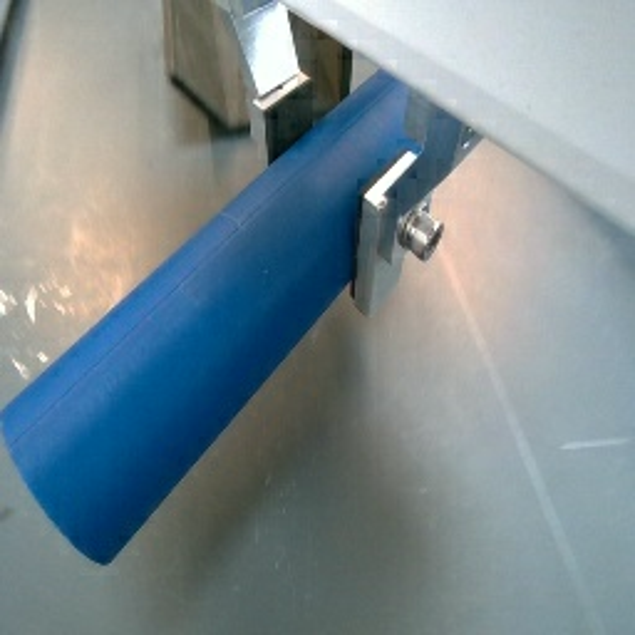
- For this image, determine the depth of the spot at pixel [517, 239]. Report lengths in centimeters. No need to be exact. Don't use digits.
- Twenty-one centimetres
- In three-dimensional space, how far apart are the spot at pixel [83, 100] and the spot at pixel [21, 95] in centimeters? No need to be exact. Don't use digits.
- Four centimetres
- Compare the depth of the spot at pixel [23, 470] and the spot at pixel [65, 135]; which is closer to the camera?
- The spot at pixel [23, 470]
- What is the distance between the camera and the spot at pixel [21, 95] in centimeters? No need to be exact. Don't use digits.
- Twenty-six centimetres
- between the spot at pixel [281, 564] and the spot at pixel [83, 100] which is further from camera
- The spot at pixel [83, 100]
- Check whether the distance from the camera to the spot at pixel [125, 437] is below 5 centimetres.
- Nope
